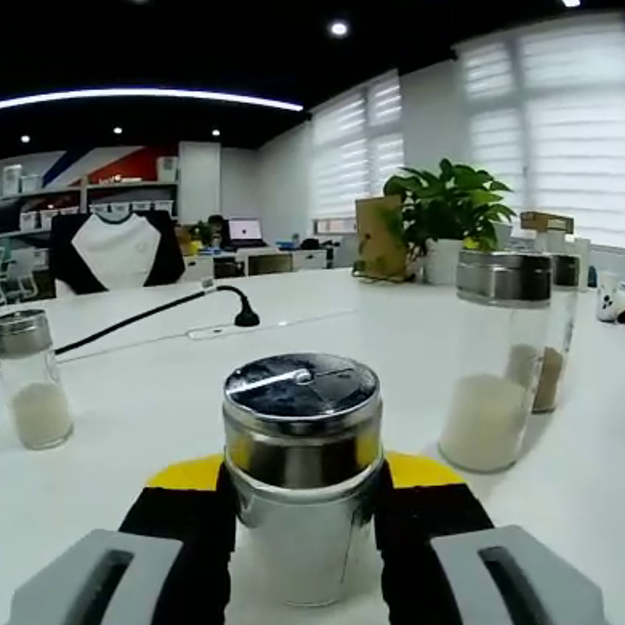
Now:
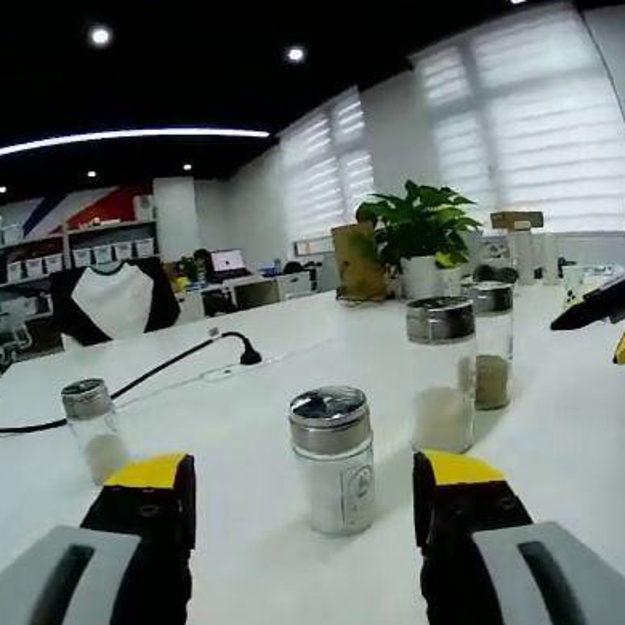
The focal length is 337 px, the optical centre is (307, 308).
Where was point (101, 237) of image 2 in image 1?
[120, 195]
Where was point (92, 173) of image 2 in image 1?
[118, 130]
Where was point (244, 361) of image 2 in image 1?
[239, 322]
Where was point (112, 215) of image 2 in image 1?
[134, 174]
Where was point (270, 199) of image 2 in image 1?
[296, 174]
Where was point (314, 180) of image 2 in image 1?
[343, 159]
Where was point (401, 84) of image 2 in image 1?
[442, 72]
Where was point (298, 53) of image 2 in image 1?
[342, 28]
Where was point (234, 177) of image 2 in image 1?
[262, 148]
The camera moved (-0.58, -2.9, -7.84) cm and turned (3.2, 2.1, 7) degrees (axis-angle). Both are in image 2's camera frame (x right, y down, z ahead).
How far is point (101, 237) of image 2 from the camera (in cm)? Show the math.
In image 1: (120, 195)
Lens distortion: too large to triangulate
Depth by eye ≈ 420.2 cm
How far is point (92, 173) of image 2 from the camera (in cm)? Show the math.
In image 1: (118, 130)
Lens distortion: too large to triangulate
Depth by eye ≈ 391.7 cm
